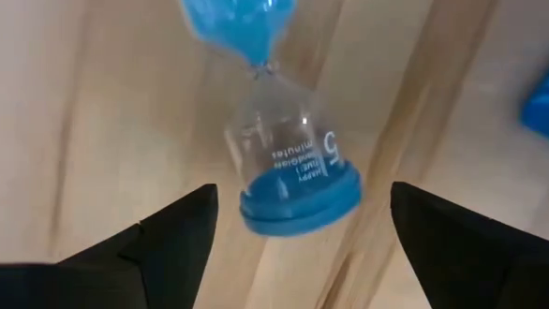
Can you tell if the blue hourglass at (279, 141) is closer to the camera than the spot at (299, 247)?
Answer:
Yes
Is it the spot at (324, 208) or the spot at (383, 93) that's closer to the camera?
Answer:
The spot at (324, 208)
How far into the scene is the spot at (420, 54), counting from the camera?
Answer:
115 mm
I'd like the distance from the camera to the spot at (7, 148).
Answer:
132 mm
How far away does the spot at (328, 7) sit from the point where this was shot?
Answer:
111 mm
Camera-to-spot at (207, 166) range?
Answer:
132 mm
